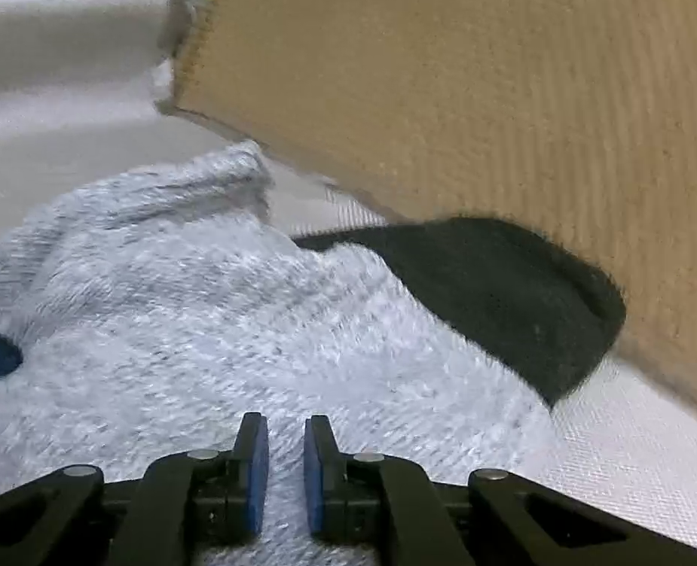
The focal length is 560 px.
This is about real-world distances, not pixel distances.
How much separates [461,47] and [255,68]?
0.825 ft

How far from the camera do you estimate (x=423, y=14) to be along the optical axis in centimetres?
50.2

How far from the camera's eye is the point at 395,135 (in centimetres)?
53.4

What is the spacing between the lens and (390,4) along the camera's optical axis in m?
0.520

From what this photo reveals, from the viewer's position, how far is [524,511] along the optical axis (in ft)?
0.245

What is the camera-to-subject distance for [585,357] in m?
0.334

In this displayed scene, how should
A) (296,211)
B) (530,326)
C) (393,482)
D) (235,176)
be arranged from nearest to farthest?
1. (393,482)
2. (235,176)
3. (530,326)
4. (296,211)

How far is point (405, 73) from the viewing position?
522 millimetres

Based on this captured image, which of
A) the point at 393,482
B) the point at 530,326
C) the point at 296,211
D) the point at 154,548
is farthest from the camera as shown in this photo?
the point at 296,211

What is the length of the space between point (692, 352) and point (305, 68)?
0.474 m

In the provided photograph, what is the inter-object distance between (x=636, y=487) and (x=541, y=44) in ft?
1.196

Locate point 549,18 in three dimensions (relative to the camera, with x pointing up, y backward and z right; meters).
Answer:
(0.232, -0.432, 0.181)

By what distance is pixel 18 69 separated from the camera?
0.503 m

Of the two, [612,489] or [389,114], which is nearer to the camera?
[612,489]

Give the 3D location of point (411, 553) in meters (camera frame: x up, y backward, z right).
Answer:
(-0.034, -0.065, 0.008)

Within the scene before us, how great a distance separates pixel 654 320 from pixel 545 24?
0.875 ft

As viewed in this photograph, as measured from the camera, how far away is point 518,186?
0.471 m

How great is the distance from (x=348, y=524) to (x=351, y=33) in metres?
0.549

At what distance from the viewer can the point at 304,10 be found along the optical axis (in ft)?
1.883

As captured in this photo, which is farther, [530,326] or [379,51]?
[379,51]

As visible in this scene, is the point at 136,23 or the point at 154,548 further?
the point at 136,23

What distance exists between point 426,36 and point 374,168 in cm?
14.3

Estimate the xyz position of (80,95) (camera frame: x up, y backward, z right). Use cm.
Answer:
(22.5, -57.9, -31.1)
